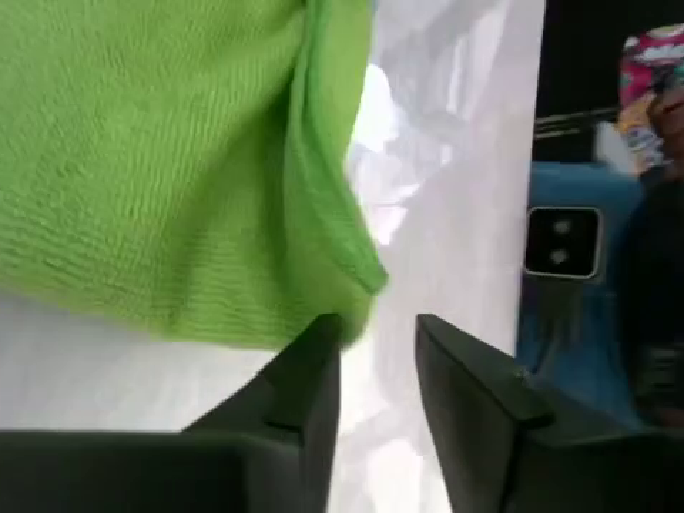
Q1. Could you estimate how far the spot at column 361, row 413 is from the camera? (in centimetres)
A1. 17

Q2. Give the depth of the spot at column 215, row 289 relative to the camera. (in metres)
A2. 0.11

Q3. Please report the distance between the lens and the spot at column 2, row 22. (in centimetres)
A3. 8

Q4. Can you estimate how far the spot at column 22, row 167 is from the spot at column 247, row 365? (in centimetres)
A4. 7

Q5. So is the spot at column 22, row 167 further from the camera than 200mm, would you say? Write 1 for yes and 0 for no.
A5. 0

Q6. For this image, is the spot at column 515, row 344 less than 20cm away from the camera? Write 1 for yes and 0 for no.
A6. 0

